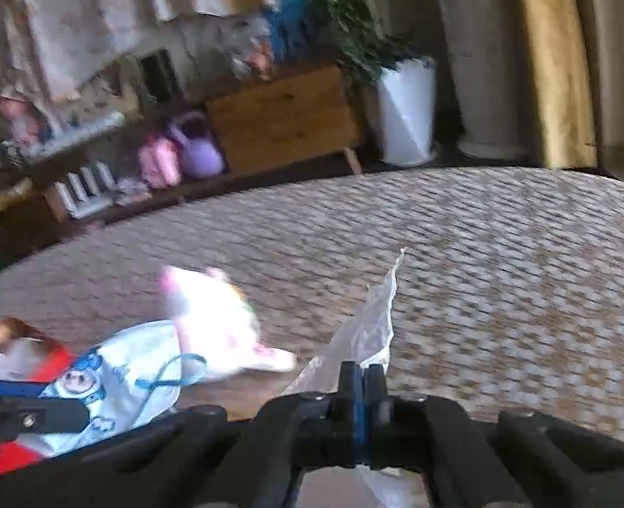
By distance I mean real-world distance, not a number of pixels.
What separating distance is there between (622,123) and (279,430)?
5.412ft

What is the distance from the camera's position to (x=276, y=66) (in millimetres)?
1801

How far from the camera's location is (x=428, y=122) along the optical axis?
178.0cm

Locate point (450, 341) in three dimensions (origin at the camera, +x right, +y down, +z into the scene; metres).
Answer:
(0.112, 0.071, 0.382)

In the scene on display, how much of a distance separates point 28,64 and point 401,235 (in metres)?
2.02

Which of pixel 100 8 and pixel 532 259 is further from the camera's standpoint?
pixel 100 8

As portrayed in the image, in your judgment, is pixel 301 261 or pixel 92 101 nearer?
pixel 301 261

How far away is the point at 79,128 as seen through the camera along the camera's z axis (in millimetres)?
1937

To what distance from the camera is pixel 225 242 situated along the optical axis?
64.7cm

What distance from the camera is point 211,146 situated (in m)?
1.80

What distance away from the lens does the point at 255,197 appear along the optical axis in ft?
2.45

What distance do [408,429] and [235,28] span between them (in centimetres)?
199.9

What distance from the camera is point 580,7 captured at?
3.962ft

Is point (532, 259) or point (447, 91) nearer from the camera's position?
point (532, 259)

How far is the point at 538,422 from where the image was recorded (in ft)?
0.26

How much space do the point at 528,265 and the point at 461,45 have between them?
53.76 inches

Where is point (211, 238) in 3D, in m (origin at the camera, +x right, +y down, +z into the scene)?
(-0.139, -0.021, 0.671)

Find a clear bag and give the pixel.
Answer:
(370, 325)
